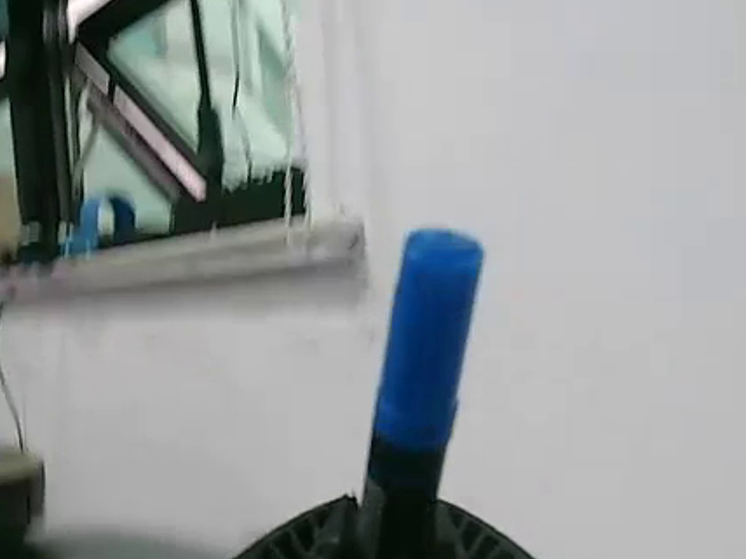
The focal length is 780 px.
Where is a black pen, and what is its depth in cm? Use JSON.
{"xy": [422, 338], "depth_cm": 10.7}
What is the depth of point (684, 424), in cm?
41.0
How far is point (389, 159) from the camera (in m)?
0.542
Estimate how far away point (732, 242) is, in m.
0.382
